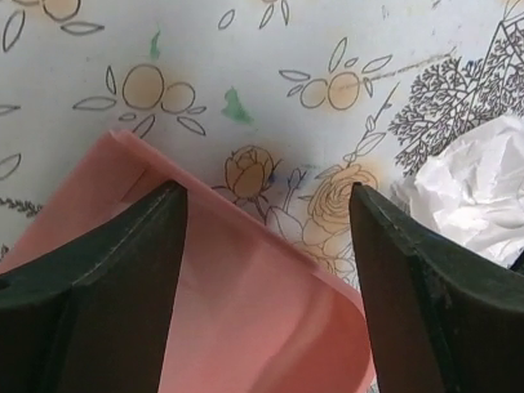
Query: If the scrap at 488,190 were moved slightly leftward in the frame, would it get farther from the dustpan at 244,322 in the image?
Result: no
Query: Scanning upward from the bottom edge of the image, which of the dustpan at 244,322 or the scrap at 488,190 do you hit last?
Result: the scrap
Query: As the camera sees it, on which side, left or right, is the scrap at 488,190 free to be touched without a sideways swipe also catching the dustpan at 244,322?
Result: right
